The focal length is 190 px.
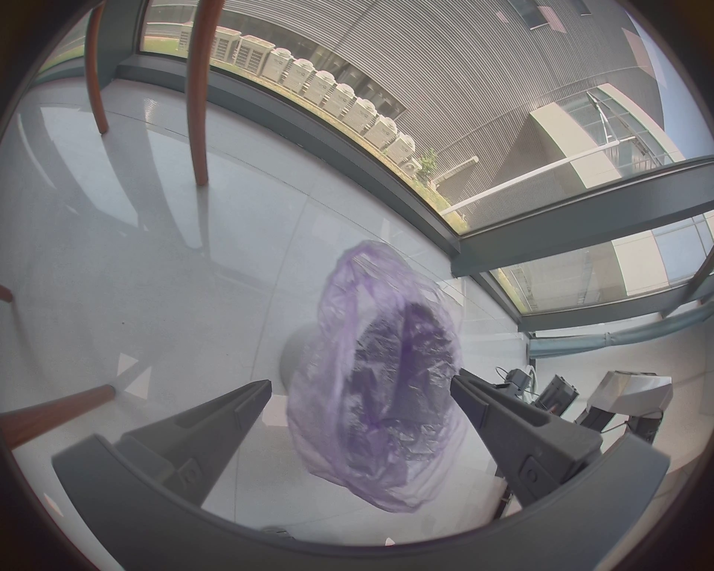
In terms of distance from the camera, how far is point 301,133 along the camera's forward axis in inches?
15.59

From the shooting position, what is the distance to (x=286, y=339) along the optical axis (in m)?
0.352

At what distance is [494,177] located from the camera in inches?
19.47

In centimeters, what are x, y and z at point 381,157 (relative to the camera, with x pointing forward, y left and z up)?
(52.6, -7.7, 40.2)

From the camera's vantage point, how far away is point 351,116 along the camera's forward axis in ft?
1.415

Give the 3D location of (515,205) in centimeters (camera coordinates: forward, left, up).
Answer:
(54.3, -57.1, 29.4)

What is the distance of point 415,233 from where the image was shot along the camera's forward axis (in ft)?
2.152

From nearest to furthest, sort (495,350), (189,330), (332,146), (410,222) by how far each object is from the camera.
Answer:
(189,330), (332,146), (410,222), (495,350)

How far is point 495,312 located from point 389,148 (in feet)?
3.790

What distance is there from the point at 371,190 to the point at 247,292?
445 millimetres

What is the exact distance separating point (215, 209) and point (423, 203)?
0.629 metres

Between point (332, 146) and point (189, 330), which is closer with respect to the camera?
point (189, 330)

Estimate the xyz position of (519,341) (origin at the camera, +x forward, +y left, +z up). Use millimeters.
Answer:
(1489, -1571, -527)

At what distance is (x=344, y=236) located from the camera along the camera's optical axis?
473mm

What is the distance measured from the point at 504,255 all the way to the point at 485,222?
0.527ft

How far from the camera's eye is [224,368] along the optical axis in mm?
278

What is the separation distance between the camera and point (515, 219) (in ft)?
1.877

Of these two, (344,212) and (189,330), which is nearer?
(189,330)

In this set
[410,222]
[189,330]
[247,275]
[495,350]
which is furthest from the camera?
[495,350]

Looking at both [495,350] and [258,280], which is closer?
[258,280]

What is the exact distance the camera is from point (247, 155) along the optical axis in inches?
13.65

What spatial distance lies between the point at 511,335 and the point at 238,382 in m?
1.791

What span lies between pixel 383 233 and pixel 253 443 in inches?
23.62
